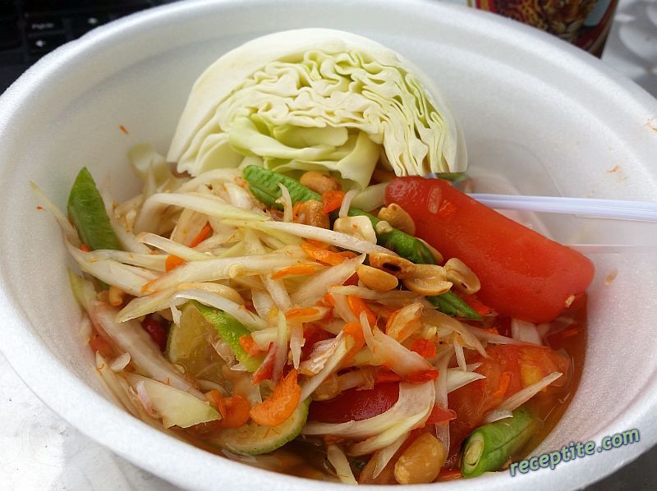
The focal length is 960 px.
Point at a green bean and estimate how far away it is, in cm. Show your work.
Position in the image: (90, 213)
Endpoints: (77, 175), (103, 248)
Apparent size = √((103 − 77)² + (248 − 175)²) = 77 px
Real size ≈ 2.1 cm
Distance from the camera = focal length × real size ÷ apparent size = 960 × 2.1 ÷ 77 = 26.2 cm
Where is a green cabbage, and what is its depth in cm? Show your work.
Position in the image: (318, 110)
Endpoints: (187, 105), (453, 117)
Apparent size = √((453 − 187)² + (117 − 105)²) = 266 px
Real size ≈ 7.8 cm
Distance from the camera = focal length × real size ÷ apparent size = 960 × 7.8 ÷ 266 = 28.2 cm
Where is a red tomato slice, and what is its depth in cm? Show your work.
Position in the image: (494, 250)
Endpoints: (391, 182), (568, 297)
Apparent size = √((568 − 391)² + (297 − 182)²) = 211 px
Real size ≈ 5.8 cm
Distance from the camera = focal length × real size ÷ apparent size = 960 × 5.8 ÷ 211 = 26.4 cm
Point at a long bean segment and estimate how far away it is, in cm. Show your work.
Position in the image: (497, 442)
Endpoints: (461, 470), (533, 415)
Apparent size = √((533 − 461)² + (470 − 415)²) = 91 px
Real size ≈ 2.2 cm
Distance from the camera = focal length × real size ÷ apparent size = 960 × 2.2 ÷ 91 = 23.2 cm
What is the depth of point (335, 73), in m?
0.28
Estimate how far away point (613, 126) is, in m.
0.28
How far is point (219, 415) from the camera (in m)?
0.23
